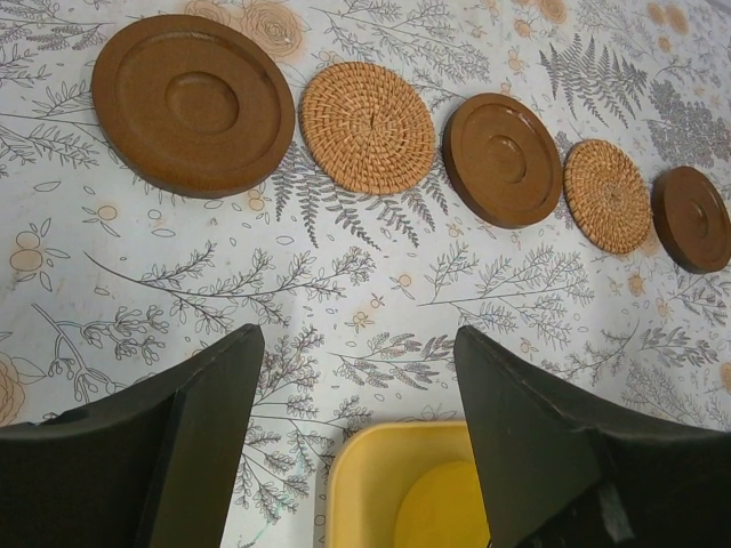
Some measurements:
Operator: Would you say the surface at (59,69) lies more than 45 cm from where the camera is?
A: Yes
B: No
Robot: B
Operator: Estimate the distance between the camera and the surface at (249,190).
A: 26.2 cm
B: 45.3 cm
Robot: A
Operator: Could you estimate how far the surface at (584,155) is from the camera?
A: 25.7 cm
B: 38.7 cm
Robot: B
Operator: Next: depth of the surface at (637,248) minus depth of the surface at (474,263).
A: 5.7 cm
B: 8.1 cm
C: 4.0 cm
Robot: B
